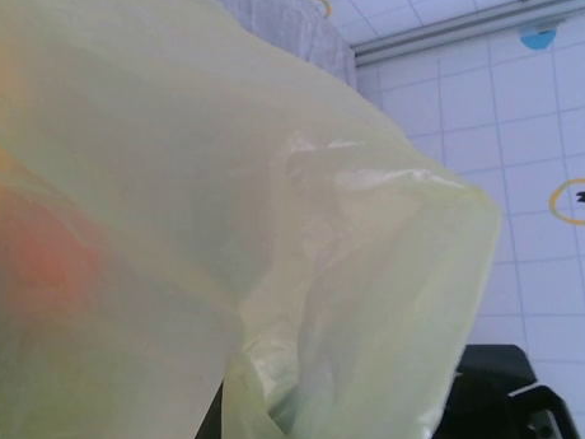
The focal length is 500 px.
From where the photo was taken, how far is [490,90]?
2.597ft

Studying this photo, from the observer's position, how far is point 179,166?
0.802ft

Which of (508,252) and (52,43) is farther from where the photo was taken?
(508,252)

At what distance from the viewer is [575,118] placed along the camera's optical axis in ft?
2.432

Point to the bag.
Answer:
(282,425)

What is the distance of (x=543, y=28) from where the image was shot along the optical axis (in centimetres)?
76.5

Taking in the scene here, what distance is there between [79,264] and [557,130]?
2.388 ft

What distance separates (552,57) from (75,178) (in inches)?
29.59

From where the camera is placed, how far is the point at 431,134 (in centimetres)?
82.4

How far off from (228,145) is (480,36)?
678mm

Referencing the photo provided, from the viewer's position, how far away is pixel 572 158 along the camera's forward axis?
29.09 inches

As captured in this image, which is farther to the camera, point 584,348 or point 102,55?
point 584,348

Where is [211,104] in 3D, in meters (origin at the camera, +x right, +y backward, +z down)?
(-0.041, -0.246, -0.057)

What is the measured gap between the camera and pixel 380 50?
0.843m

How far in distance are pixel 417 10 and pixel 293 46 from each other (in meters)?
0.276

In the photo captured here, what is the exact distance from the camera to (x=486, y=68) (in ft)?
2.609

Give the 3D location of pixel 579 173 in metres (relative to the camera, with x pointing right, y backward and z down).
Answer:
(0.403, -0.734, -0.065)

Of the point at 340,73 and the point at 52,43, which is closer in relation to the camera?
the point at 52,43
